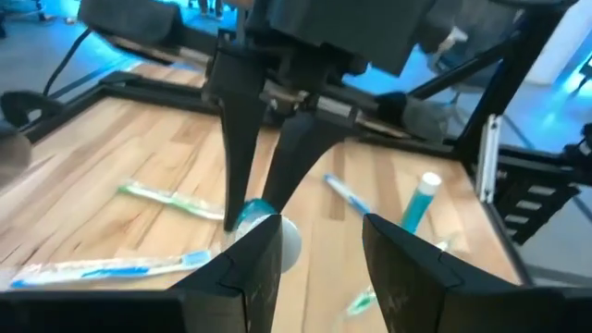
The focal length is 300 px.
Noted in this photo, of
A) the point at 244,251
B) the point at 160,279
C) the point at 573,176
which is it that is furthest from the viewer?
the point at 573,176

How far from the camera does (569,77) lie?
136.08 inches

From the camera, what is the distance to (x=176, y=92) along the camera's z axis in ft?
2.035

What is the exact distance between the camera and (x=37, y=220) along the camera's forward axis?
1.154 feet

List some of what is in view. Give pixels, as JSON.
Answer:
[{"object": "cap", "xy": [290, 244]}]

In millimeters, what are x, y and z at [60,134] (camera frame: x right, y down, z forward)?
(-386, -56, 481)

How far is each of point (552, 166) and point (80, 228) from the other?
2.628 ft

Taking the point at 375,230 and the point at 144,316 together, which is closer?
the point at 144,316

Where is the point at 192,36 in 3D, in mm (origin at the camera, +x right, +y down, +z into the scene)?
(-48, -61, 137)

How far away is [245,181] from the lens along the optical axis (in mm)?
153

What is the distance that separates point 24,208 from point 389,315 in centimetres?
45.5

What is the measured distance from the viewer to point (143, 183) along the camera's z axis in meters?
0.424

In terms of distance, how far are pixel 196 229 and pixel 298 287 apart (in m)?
0.145

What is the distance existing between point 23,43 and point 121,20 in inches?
151.43

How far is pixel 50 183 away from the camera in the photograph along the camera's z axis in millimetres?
399

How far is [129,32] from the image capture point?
0.118 m

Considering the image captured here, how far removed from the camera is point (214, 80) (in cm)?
13.3

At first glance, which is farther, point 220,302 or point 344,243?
point 344,243
